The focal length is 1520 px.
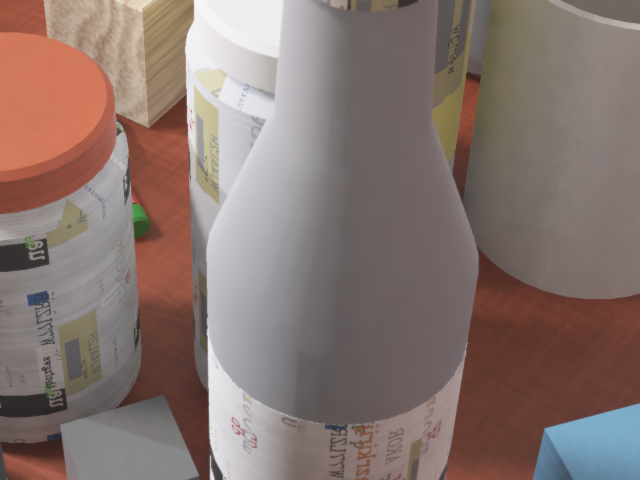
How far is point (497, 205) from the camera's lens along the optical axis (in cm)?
51.2

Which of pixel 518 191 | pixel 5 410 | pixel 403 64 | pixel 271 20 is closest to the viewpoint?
pixel 403 64

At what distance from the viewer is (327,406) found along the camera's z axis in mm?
325

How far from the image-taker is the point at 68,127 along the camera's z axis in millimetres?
400

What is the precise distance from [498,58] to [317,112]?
0.204 m

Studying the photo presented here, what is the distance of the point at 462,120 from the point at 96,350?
0.655ft

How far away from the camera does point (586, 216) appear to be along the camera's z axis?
19.35 inches

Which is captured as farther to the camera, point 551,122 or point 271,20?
point 551,122

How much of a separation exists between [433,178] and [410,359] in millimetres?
40

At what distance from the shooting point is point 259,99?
38.0 centimetres

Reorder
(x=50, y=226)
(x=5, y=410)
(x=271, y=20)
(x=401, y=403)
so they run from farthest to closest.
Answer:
(x=5, y=410)
(x=50, y=226)
(x=271, y=20)
(x=401, y=403)

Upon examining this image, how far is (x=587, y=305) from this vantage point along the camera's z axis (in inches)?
20.30

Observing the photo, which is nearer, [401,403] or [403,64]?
[403,64]

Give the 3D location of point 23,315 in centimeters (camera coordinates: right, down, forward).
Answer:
(-8.2, 2.1, 41.9)

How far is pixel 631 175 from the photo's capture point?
0.478 m

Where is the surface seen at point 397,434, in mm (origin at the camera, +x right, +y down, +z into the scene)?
(17, 43, 337)

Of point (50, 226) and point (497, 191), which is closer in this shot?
point (50, 226)

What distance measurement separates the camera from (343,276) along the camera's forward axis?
0.306 metres

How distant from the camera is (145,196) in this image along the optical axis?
0.545 m

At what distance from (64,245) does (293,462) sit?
103mm

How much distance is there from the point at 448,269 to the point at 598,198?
18.1 centimetres

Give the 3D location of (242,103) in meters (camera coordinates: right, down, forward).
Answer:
(-0.019, -0.034, 0.381)

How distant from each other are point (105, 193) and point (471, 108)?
0.707ft
